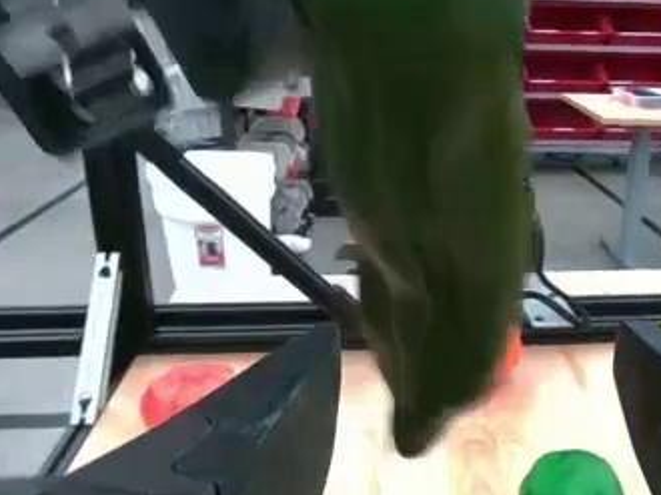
- To line the hand up with the green fruit seen at (573, 491), how far left or right, and how far up or down?
- 0.083m right and 0.217m down
- Give me the range from the camera to the green fruit seen at (573, 491).
- 0.377m
